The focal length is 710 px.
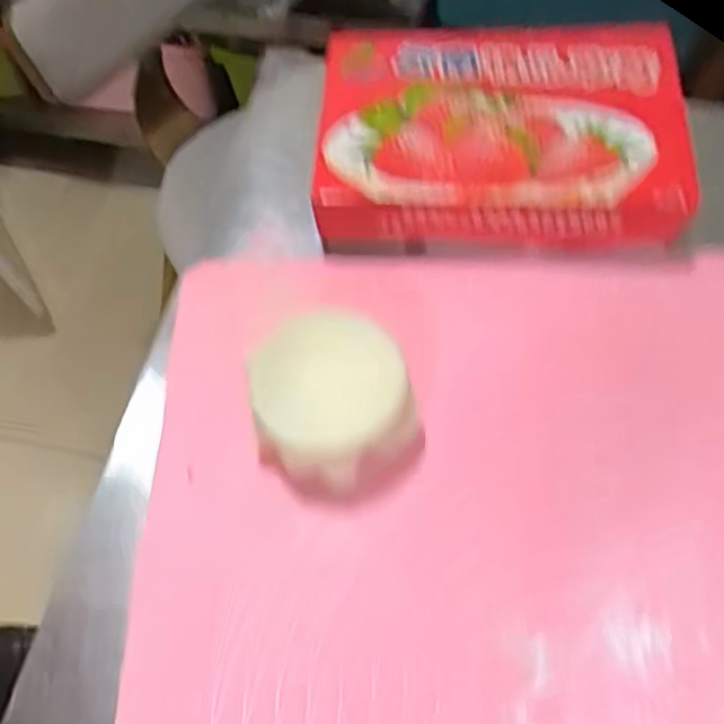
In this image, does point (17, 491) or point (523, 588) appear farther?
point (17, 491)

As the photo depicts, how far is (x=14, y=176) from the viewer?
165.7 cm

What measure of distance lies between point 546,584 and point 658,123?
0.253 meters

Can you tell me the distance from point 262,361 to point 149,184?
140.0cm

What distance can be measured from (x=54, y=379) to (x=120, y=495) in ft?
3.736

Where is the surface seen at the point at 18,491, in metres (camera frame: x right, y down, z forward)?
(-0.609, 0.229, 1.265)

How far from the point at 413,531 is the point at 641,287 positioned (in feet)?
0.579

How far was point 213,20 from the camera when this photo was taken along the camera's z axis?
113.8 cm

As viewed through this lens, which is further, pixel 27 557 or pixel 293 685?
pixel 27 557

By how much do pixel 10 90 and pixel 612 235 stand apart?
141.5 centimetres

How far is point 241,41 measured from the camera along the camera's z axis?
1150mm

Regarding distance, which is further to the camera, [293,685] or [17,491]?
[17,491]

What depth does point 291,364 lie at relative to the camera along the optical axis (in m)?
0.324

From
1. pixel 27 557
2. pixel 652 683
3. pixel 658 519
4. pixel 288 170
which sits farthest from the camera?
pixel 27 557

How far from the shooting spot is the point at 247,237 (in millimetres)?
414

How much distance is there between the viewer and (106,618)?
307mm

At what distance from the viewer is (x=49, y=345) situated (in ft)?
4.563

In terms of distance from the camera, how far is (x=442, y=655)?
11.78 inches

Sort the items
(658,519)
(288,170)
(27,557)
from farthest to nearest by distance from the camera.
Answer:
(27,557)
(288,170)
(658,519)

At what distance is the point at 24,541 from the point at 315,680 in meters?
1.145

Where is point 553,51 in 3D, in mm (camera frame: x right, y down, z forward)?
(112, -182, 419)

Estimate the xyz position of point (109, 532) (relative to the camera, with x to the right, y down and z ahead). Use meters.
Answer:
(-0.114, 0.077, 0.323)

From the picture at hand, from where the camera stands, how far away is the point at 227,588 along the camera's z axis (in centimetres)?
31.1
